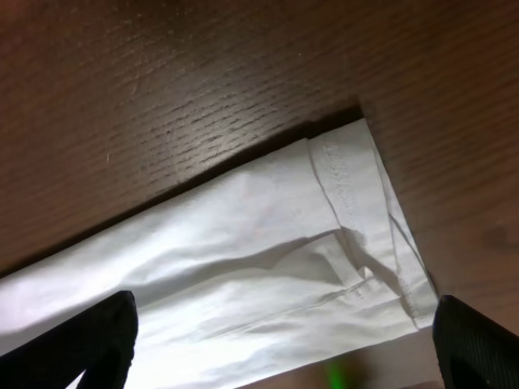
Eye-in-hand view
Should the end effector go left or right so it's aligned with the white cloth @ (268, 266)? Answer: Should be left.
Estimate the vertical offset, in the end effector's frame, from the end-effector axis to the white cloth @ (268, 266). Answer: It's 2.0 in down in the gripper's frame.
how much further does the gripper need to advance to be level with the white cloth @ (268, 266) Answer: Still 3.7 in.
